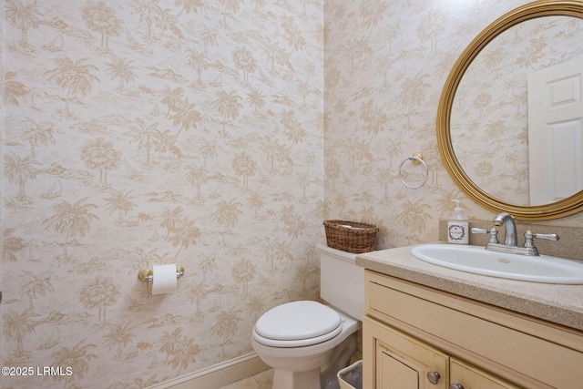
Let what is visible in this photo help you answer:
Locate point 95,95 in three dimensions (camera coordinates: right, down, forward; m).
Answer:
(-0.92, -0.46, 1.19)

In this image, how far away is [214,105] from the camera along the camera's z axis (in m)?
1.47

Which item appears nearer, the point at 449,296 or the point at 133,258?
the point at 449,296

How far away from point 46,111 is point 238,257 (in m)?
1.13

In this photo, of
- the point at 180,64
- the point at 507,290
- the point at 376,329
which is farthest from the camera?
the point at 180,64

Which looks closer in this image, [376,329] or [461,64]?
[376,329]

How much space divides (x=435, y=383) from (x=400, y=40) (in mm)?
1523

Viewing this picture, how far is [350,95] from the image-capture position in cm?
168

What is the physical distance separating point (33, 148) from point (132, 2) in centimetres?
84

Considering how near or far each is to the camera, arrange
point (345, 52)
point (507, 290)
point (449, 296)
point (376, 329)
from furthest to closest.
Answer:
point (345, 52) > point (376, 329) > point (449, 296) > point (507, 290)

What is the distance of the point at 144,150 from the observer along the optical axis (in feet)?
4.24

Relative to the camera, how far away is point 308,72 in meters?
1.82

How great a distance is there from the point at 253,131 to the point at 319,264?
1.03 meters

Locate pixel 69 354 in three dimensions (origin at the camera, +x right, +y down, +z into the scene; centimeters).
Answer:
(-99, 72, 115)

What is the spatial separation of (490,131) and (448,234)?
0.45 metres

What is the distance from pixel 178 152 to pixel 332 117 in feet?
3.45

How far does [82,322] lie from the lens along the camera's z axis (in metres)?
1.17

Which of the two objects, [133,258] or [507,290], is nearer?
[507,290]

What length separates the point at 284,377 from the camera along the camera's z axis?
48.0 inches

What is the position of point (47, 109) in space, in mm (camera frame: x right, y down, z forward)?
(-1063, -369, 1114)

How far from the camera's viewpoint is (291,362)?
1.11 metres

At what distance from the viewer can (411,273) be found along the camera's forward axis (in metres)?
0.74

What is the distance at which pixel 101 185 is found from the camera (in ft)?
3.96
